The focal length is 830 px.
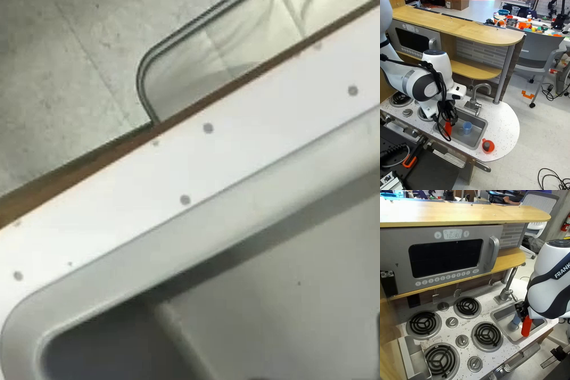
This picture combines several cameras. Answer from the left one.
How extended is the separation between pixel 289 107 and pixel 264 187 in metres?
0.024

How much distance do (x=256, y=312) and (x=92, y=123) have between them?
59.0cm

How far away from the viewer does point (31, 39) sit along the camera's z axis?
0.890m

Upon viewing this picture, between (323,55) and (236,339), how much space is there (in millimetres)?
145

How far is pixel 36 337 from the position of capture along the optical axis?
0.279m

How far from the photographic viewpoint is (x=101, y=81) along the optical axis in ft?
2.878

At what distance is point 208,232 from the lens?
9.87 inches

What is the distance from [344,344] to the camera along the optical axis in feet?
1.045

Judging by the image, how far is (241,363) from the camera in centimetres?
33.5

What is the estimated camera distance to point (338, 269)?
312mm

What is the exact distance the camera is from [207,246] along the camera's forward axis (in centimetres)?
25.3

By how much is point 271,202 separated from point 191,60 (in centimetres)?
15.5

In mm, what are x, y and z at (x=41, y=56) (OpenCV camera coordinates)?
(-140, -130, 892)

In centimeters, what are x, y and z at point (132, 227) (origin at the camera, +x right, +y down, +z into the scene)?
(-1.6, 1.1, 26.1)

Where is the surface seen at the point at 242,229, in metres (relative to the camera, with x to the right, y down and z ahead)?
(0.016, 0.011, 0.247)

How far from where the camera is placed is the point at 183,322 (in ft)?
1.112
